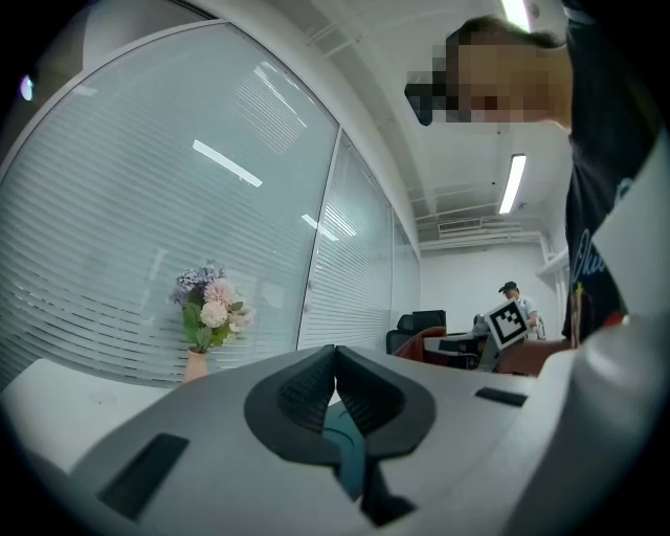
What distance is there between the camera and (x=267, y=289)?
19.80 inches

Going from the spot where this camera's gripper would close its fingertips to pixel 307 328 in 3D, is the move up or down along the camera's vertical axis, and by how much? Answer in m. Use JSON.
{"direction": "down", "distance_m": 0.196}

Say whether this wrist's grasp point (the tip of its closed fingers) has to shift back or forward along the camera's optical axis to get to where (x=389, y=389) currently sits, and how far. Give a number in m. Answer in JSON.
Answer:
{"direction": "back", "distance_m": 0.052}

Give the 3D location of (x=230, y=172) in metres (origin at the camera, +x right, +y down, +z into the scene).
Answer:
(-0.332, -0.306, 0.405)

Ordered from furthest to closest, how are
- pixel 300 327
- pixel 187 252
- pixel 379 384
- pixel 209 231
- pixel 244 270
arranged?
pixel 300 327 > pixel 244 270 > pixel 209 231 > pixel 187 252 > pixel 379 384

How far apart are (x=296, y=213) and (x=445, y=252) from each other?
3721 millimetres

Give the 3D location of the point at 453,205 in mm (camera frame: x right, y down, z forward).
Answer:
(2482, -1292, 2704)

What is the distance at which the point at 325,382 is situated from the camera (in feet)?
0.29

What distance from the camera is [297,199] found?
2.070 feet

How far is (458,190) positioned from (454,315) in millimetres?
2469

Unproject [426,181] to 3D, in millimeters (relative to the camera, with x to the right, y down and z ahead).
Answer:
(1672, -1568, 2424)

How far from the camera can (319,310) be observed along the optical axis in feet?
2.25

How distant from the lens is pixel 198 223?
340 millimetres

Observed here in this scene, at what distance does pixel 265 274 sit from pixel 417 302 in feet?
9.89

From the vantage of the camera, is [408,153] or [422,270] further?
[422,270]

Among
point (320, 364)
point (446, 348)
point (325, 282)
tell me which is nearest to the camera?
point (320, 364)

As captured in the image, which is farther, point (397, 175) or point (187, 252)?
point (397, 175)

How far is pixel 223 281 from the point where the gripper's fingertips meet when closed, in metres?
0.29

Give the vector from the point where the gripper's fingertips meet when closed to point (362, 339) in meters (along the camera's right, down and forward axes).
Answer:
(0.179, 0.429, 0.877)

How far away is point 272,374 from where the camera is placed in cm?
6.6

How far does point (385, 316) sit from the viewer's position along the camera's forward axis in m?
1.35

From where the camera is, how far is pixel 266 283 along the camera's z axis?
50.3cm

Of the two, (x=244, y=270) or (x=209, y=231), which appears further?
(x=244, y=270)

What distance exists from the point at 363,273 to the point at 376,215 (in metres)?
0.63

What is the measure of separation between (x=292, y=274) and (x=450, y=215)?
3.73 metres

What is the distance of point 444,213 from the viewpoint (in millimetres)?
2897

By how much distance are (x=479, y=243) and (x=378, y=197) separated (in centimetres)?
281.8
